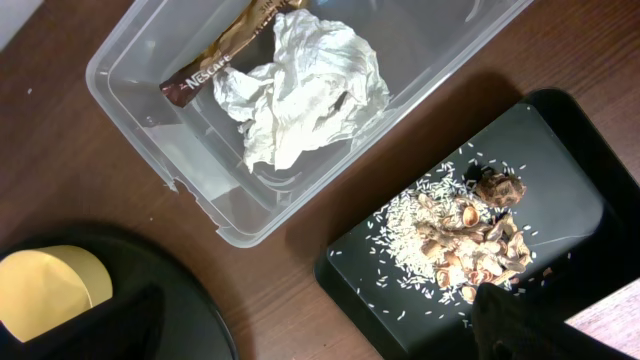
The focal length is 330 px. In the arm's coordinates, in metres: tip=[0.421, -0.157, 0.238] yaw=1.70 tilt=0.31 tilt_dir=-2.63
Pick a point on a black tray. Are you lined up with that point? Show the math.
Black tray: at (578, 205)
Where the gripper would land: (346, 180)
Gap right in the picture: about 0.223 m
Gap up in the picture: about -0.018 m
Picture right, in the arm's axes = (cos(yaw), sin(yaw)) = (cos(1.70), sin(1.70)) = (-0.129, 0.992)
Picture up, in the arm's axes = (-sin(yaw), cos(yaw)) = (-0.992, -0.129)
Move = gap right * picture right + gap up * picture up = 0.223 * (-0.129, 0.992) + (-0.018) * (-0.992, -0.129) = (-0.011, 0.224) m
Goal = tip + move = (0.421, -0.157) + (-0.011, 0.224) = (0.410, 0.067) m
Length of the move = sqrt((-0.011)^2 + 0.224^2) = 0.224 m
Lined up (within 0.02 m)? 0.224 >= 0.02, so no
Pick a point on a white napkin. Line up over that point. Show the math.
White napkin: at (281, 99)
Where the gripper would land: (346, 180)
Gap right in the picture: about -0.057 m
Gap up in the picture: about 0.078 m
Picture right, in the arm's axes = (cos(yaw), sin(yaw)) = (cos(1.70), sin(1.70)) = (-0.129, 0.992)
Picture up, in the arm's axes = (-sin(yaw), cos(yaw)) = (-0.992, -0.129)
Move = gap right * picture right + gap up * picture up = -0.057 * (-0.129, 0.992) + 0.078 * (-0.992, -0.129) = (-0.070, -0.067) m
Goal = tip + move = (0.421, -0.157) + (-0.070, -0.067) = (0.351, -0.224) m
Length of the move = sqrt((-0.070)^2 + (-0.067)^2) = 0.097 m
Lined up before the move (within 0.02 m)? 0.097 >= 0.02, so no
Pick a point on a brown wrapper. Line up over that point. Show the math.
Brown wrapper: at (181, 88)
Where the gripper would land: (346, 180)
Gap right in the picture: about -0.152 m
Gap up in the picture: about 0.088 m
Picture right, in the arm's axes = (cos(yaw), sin(yaw)) = (cos(1.70), sin(1.70)) = (-0.129, 0.992)
Picture up, in the arm's axes = (-sin(yaw), cos(yaw)) = (-0.992, -0.129)
Move = gap right * picture right + gap up * picture up = -0.152 * (-0.129, 0.992) + 0.088 * (-0.992, -0.129) = (-0.068, -0.162) m
Goal = tip + move = (0.421, -0.157) + (-0.068, -0.162) = (0.353, -0.319) m
Length of the move = sqrt((-0.068)^2 + (-0.162)^2) = 0.176 m
Lined up before the move (within 0.02 m)? 0.176 >= 0.02, so no
